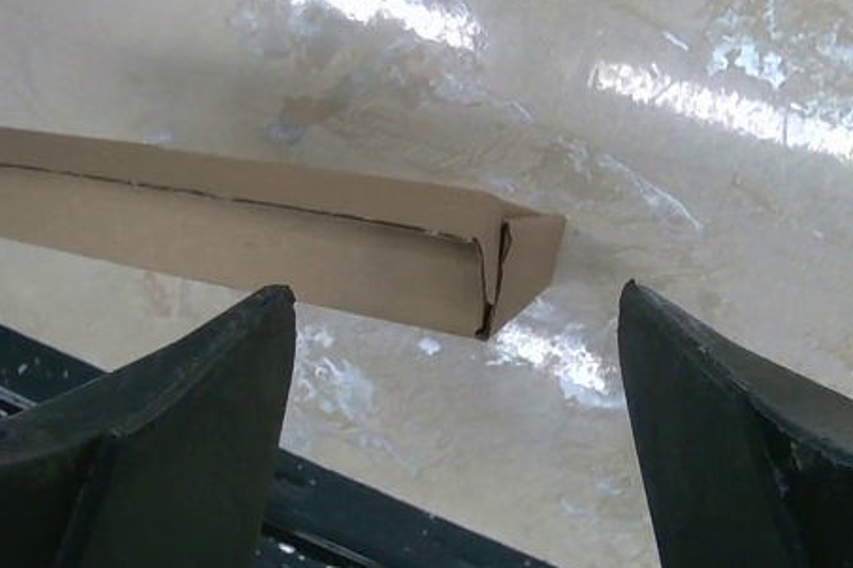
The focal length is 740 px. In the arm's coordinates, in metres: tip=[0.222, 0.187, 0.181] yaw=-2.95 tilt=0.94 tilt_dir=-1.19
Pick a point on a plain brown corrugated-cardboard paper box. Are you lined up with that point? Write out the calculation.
Plain brown corrugated-cardboard paper box: pixel (434, 256)
Where the gripper would land, going straight down: (488, 289)
Gap right in the image ≈ -0.013 m
Gap up in the image ≈ 0.008 m
Image right, in the arm's axes = (cos(yaw), sin(yaw)) = (cos(-2.95), sin(-2.95)) = (-0.982, -0.190)
Image up, in the arm's axes = (-sin(yaw), cos(yaw)) = (0.190, -0.982)
Move = gap right × image right + gap up × image up = -0.013 × (-0.982, -0.190) + 0.008 × (0.190, -0.982) = (0.014, -0.005) m
New position = tip + move = (0.222, 0.187) + (0.014, -0.005) = (0.236, 0.182) m
Distance to move = √(0.014² + (-0.005)²) = 0.015 m
Lined up (within 0.02 m)? 0.015 < 0.02, so yes
